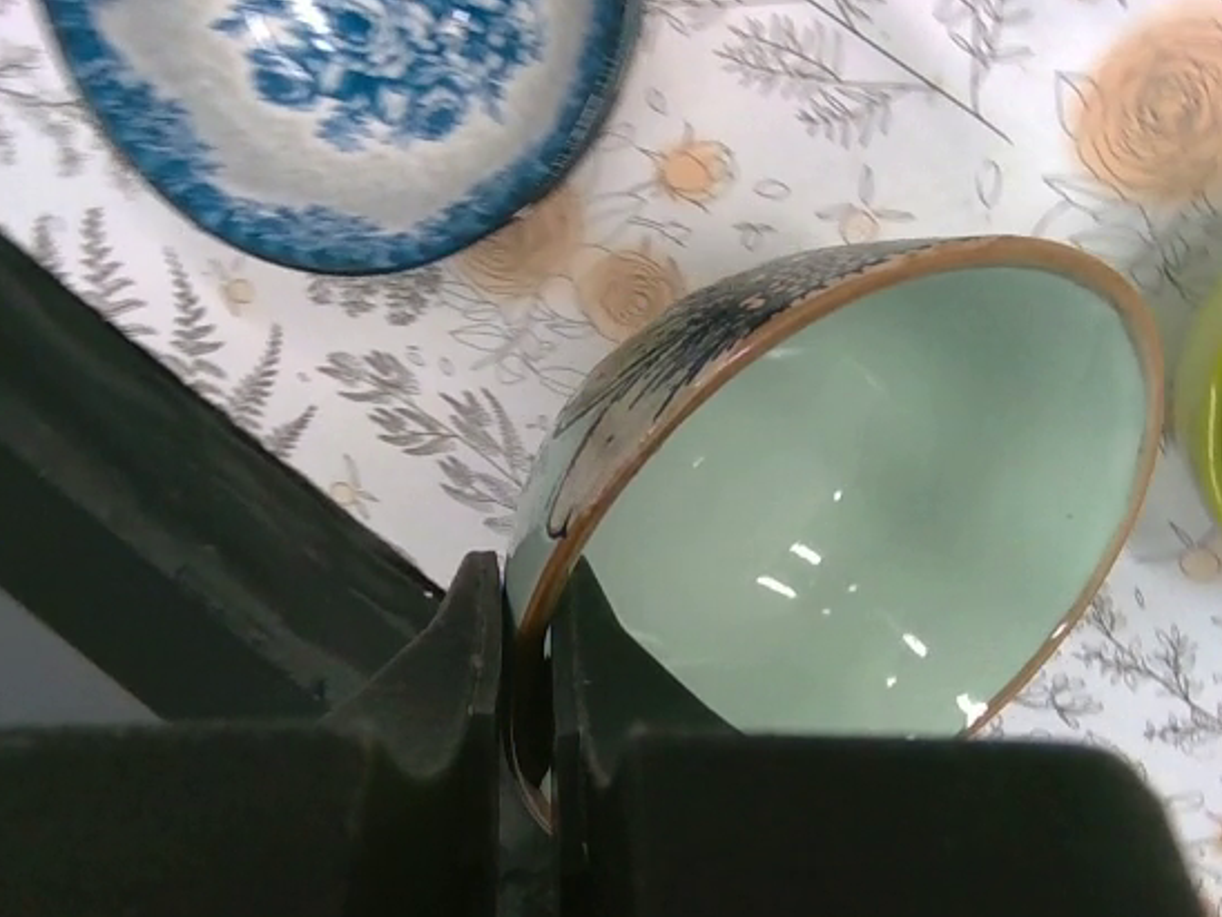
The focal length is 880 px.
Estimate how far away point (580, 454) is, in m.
0.122
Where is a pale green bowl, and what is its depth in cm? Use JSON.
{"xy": [875, 507], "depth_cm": 18.1}
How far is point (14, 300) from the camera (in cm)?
29.8
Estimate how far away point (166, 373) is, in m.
0.294
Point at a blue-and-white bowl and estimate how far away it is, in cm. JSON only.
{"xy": [328, 72], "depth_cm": 21.0}
